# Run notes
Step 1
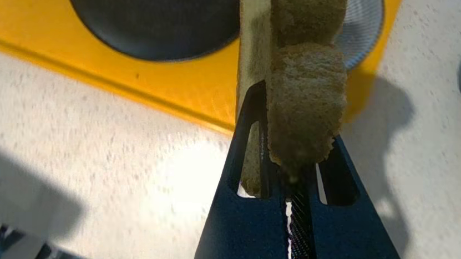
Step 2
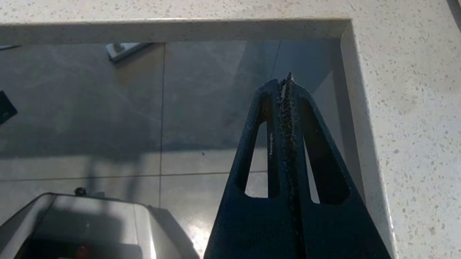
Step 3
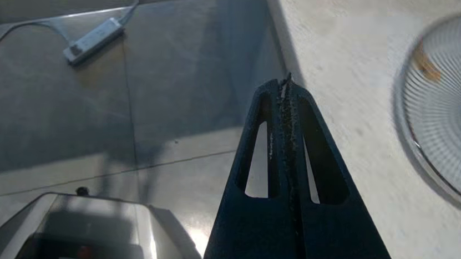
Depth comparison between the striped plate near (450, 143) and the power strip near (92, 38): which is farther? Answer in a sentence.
In terms of distance to the camera, between the striped plate near (450, 143) and the power strip near (92, 38) the larger belongs to the power strip.
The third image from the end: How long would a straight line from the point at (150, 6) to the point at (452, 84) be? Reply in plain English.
Straight-line distance, the point at (150, 6) to the point at (452, 84): 32.3 cm.
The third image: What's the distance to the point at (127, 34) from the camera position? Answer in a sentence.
The point at (127, 34) is at a depth of 131.2 cm.
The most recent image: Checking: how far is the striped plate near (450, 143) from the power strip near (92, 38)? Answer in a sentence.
The Euclidean distance from the striped plate near (450, 143) to the power strip near (92, 38) measures 122.4 cm.
